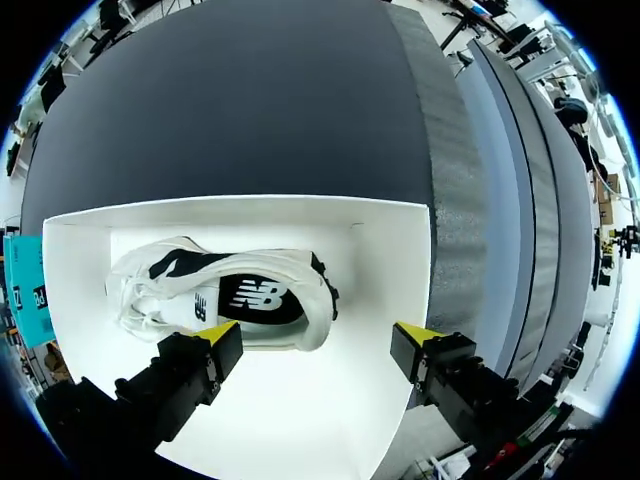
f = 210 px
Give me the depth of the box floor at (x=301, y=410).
9.5 in.
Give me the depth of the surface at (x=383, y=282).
6.5 in.
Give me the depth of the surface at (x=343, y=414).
9.7 in.
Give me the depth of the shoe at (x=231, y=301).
7.6 in.
